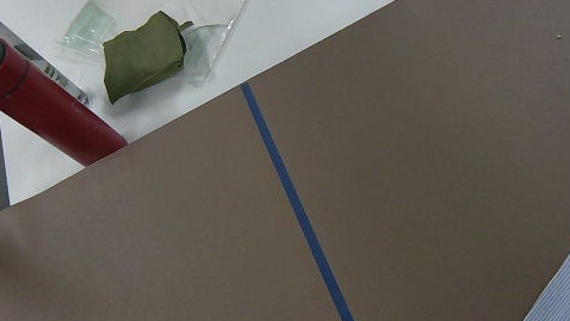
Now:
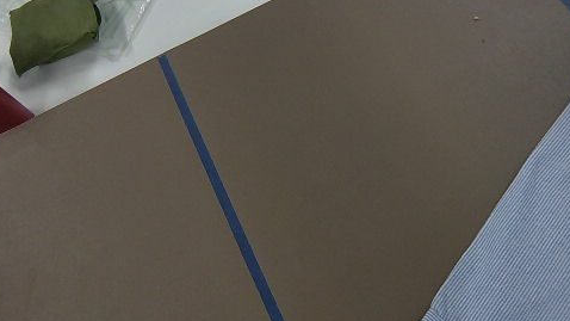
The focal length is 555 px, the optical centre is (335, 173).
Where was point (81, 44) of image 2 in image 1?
[168, 72]
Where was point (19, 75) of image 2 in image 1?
[112, 103]
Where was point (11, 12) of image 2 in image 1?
[104, 43]
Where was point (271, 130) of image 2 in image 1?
[349, 155]
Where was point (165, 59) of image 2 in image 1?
[247, 86]
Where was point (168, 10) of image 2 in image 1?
[248, 36]
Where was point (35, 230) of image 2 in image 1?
[130, 252]
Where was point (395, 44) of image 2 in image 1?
[473, 66]
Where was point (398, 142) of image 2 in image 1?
[478, 166]
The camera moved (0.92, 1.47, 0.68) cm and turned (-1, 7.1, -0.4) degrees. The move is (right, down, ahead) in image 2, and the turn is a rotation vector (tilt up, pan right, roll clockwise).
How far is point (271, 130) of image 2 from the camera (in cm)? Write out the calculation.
Same point in image 1: (349, 155)
Lens distortion: small
Without the rotation = (349, 155) rotated by (1, -7.1, 0.4) degrees = (280, 145)
Parallax in y = 145 - 130 = 15 px
Pixels from centre = 145 - 173 = -28 px
Depth = (focal length · move down - pixels from centre · move ahead) / parallax = (555 · 1.47 - (-28) · 0.68) / 15 = (815.85 - (-19.04)) / 15 = 834.89 / 15 = 55.7 cm
